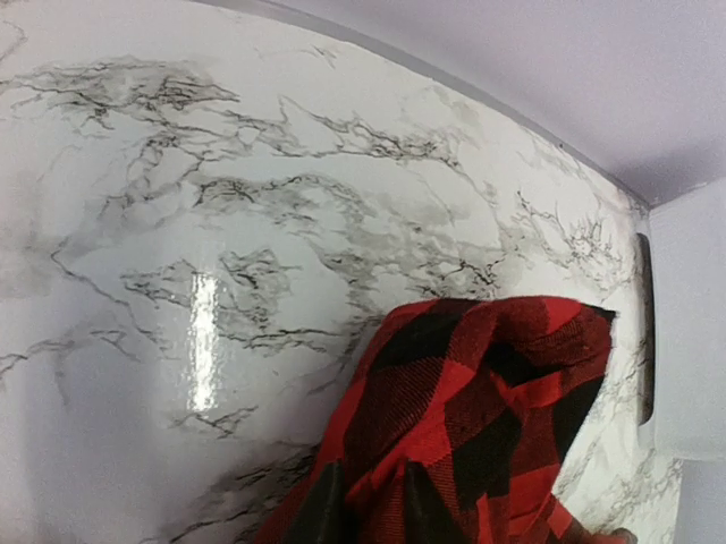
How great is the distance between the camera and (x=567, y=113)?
1.006 feet

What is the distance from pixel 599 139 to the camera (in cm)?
34.4

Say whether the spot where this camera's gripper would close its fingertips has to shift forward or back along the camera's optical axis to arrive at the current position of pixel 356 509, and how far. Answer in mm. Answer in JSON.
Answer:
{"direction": "back", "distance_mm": 17}

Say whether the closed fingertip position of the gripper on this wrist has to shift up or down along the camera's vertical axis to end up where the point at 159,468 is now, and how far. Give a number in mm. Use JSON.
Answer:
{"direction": "down", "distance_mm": 20}

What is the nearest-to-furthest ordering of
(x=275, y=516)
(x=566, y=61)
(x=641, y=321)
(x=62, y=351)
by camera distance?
(x=62, y=351) → (x=275, y=516) → (x=566, y=61) → (x=641, y=321)

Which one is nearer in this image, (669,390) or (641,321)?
(669,390)

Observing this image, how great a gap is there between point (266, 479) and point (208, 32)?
0.220 metres

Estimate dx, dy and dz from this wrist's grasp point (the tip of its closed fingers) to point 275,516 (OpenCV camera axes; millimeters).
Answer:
(-41, 46, 44)

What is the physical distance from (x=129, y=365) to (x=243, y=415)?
49mm

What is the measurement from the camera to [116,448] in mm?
113

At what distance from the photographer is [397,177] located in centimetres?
20.7

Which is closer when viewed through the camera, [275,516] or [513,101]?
[275,516]

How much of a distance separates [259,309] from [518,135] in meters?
0.253

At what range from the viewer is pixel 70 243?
0.117 metres

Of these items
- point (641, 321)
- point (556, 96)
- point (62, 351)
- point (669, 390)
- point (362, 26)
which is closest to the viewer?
point (62, 351)

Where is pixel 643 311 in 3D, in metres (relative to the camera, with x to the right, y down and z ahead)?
(0.325, 0.038, 0.374)

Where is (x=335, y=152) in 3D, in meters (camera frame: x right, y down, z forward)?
(-0.018, -0.065, 0.189)

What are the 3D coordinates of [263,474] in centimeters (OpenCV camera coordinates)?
(-4.4, 8.1, 14.1)

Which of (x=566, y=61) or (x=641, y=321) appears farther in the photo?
(x=641, y=321)

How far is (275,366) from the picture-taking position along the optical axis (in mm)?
153

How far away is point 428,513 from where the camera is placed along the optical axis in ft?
0.218

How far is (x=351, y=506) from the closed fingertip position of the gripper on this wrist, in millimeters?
19

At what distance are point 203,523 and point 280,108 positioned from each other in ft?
0.636

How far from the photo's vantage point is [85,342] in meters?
0.115

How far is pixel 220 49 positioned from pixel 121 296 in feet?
0.436

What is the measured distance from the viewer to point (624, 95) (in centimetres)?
26.9

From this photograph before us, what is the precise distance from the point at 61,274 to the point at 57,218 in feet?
0.076
